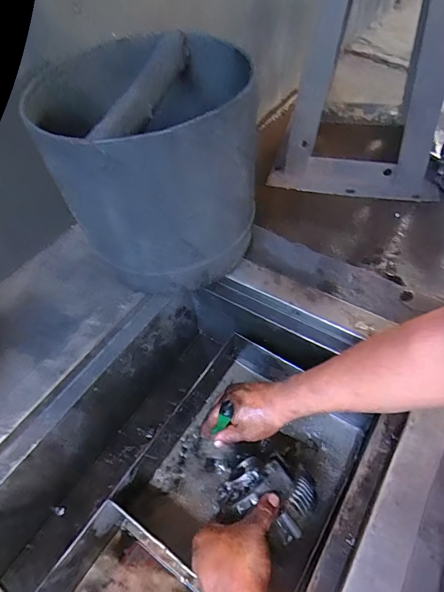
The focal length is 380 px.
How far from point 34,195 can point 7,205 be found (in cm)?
5.1

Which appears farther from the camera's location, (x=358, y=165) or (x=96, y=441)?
(x=358, y=165)

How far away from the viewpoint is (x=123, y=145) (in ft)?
1.329

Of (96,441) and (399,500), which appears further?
(96,441)

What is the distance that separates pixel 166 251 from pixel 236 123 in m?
0.195

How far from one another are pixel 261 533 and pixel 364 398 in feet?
0.639

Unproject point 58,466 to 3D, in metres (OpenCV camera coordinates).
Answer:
(-0.257, 0.267, 0.591)

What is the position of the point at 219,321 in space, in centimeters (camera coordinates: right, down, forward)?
(-0.4, 5.0, 74.2)

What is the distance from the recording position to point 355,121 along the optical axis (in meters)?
1.148

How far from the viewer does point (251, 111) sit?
47.3cm

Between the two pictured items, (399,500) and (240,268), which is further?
(240,268)

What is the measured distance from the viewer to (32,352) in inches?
23.04

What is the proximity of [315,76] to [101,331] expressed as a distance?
32.38 inches

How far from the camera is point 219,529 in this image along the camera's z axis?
1.463 ft

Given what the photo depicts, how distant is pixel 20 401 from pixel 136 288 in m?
0.238

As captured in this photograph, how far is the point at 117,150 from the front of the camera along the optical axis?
1.340 ft

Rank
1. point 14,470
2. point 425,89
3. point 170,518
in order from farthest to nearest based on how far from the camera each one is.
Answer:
point 425,89
point 170,518
point 14,470

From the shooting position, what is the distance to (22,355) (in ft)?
1.911

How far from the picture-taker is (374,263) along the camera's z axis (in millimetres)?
821

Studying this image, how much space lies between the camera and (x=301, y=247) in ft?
2.217

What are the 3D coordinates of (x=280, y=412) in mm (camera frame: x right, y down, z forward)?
(80, 159, 512)

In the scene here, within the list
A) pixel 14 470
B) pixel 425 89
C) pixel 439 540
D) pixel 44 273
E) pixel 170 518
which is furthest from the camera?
pixel 425 89

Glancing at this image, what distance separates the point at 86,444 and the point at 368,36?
173.4 centimetres
